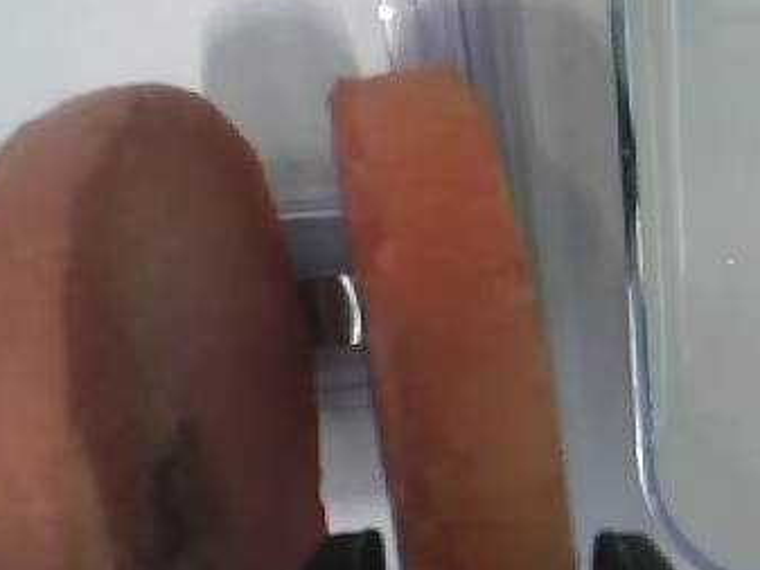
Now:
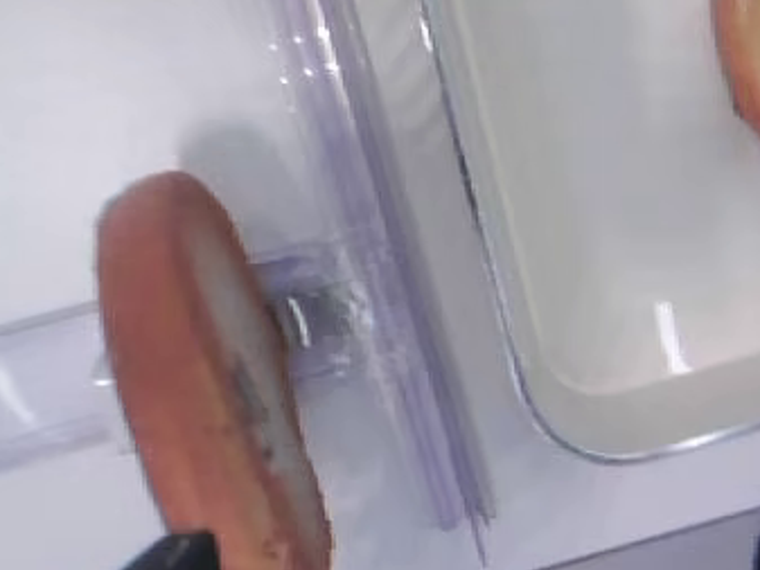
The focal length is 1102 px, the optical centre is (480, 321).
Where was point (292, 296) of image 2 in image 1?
[344, 272]
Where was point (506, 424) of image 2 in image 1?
[615, 495]
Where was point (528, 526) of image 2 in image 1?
out of view
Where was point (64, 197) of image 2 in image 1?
[31, 77]
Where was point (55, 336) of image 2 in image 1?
hidden
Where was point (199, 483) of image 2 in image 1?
out of view
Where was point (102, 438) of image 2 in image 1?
hidden
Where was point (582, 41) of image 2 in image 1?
out of view
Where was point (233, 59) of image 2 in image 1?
out of view
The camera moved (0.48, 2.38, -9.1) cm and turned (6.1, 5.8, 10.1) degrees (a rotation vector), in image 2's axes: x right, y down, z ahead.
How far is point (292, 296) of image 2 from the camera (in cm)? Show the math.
Match in image 1: (344, 272)
Lens distortion: small
With the camera's turn undone = (344, 272) rotated by (-6.1, -5.8, -10.1) degrees = (233, 424)
Shift in y = 424 - 296 = 128 px
Pixels from centre = 424 - 321 = 103 px
Depth = (focal length · move down - pixels from centre · move ahead) / shift = (1102 · 2.38 - 103 · (-9.1)) / 128 = (2622.76 - (-937.3)) / 128 = 3560.06 / 128 = 27.8 cm
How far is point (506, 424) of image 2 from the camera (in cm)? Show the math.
Match in image 1: (615, 495)
Lens distortion: small
With the camera's turn undone = (615, 495) rotated by (-6.1, -5.8, -10.1) degrees = (544, 598)
Shift in y = 598 - 424 = 174 px
Pixels from centre = 598 - 321 = 277 px
Depth = (focal length · move down - pixels from centre · move ahead) / shift = (1102 · 2.38 - 277 · (-9.1)) / 174 = (2622.76 - (-2520.7)) / 174 = 5143.46 / 174 = 29.6 cm
